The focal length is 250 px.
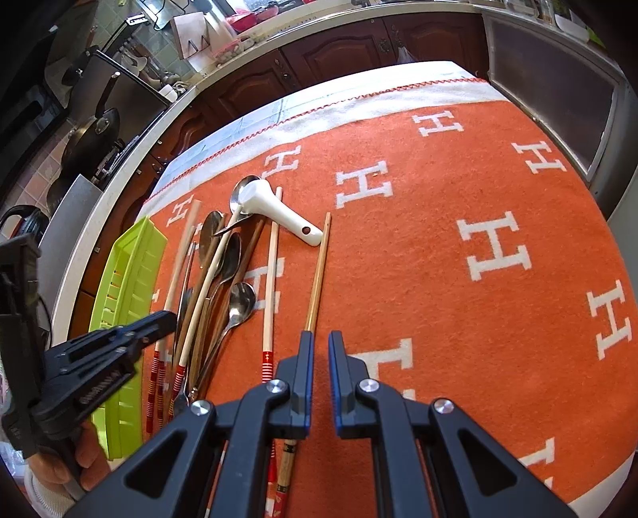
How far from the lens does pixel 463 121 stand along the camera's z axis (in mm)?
180

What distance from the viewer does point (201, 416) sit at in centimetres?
6.1

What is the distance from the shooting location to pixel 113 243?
0.392 meters

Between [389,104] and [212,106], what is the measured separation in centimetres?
84.4

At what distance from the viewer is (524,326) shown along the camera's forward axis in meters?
0.099

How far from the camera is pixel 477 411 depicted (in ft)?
0.305

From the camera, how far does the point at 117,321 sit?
0.609 ft

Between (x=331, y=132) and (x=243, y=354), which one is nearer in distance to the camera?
(x=243, y=354)

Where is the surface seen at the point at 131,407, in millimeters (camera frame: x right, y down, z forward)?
(-197, 139, 169)

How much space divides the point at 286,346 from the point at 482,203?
6.63 inches

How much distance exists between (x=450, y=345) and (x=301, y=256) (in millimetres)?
118

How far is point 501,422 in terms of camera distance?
8.4 cm

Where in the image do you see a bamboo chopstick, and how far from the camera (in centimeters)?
(317,275), 16.3 centimeters

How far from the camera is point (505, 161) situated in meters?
0.144

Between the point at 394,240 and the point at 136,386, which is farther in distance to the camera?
the point at 136,386

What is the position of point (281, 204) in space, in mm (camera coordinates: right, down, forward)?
(-32, -58, 194)

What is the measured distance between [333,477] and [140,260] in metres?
0.289

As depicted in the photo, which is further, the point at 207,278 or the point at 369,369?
the point at 207,278
